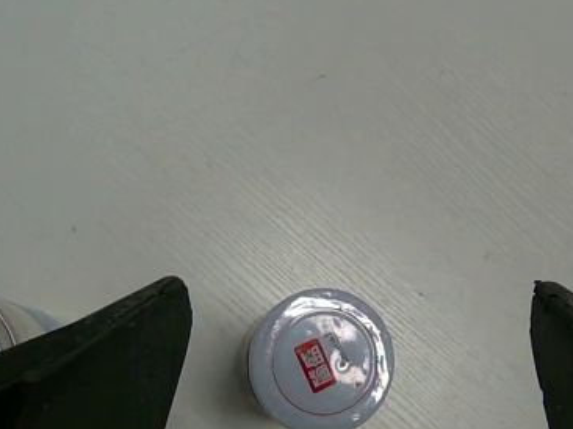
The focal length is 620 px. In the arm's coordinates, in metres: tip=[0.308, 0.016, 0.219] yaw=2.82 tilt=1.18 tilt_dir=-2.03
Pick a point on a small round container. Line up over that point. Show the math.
Small round container: pixel (320, 349)
Going straight down, the gripper lands at: (281, 334)
Offset right in the image ≈ 0.015 m
Offset up in the image ≈ -0.005 m
Image right, in the arm's axes = (cos(yaw), sin(yaw)) = (cos(2.82), sin(2.82)) = (-0.949, 0.316)
Image up, in the arm's axes = (-sin(yaw), cos(yaw)) = (-0.316, -0.949)
Move = offset right × image right + offset up × image up = 0.015 × (-0.949, 0.316) + (-0.005) × (-0.316, -0.949) = (-0.013, 0.009) m
Goal = tip + move = (0.308, 0.016) + (-0.013, 0.009) = (0.295, 0.025) m
Distance to move = √((-0.013)² + 0.009²) = 0.016 m
Lined up to begin with (within 0.02 m)? 0.016 < 0.02, so yes
